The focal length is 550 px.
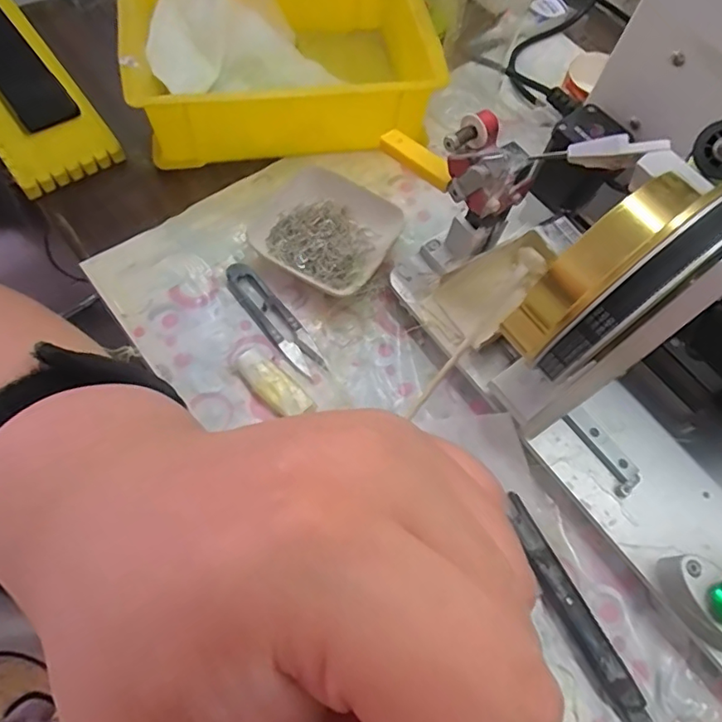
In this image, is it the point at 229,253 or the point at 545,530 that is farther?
the point at 229,253

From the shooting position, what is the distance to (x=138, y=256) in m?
0.408

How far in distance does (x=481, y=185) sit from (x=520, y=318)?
0.085m

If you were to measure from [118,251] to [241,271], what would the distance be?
0.093 m

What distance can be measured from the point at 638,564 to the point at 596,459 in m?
0.064

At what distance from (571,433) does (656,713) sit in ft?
0.521

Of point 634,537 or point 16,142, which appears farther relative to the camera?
point 16,142

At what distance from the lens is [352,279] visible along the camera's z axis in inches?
15.90

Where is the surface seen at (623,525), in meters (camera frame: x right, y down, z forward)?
(0.160, 0.099, 0.338)

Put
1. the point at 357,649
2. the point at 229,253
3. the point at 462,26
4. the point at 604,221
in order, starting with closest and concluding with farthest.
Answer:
the point at 357,649, the point at 604,221, the point at 229,253, the point at 462,26

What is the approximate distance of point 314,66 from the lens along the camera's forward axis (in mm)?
490

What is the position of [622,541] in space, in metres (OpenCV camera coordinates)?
(0.159, 0.108, 0.335)

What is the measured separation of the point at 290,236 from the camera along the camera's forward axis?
41.0 centimetres

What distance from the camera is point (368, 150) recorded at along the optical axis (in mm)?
459

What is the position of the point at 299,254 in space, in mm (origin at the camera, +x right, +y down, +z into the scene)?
(-46, -81, 405)

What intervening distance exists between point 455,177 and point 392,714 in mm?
291

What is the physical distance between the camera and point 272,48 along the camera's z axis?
45.7 centimetres

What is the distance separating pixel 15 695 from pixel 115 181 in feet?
1.256

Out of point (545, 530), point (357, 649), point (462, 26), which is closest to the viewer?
point (357, 649)

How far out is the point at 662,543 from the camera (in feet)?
1.095

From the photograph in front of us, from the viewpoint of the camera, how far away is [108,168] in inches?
17.22

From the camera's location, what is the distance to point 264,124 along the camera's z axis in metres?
0.415

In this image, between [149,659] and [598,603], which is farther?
[598,603]
